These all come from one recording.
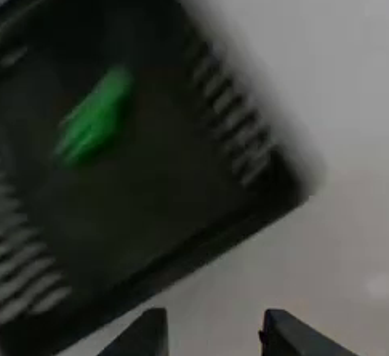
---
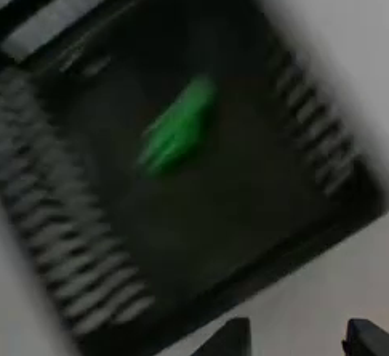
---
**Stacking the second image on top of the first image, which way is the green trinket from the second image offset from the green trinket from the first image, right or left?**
Right

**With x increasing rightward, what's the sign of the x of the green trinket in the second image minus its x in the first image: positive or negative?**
Positive

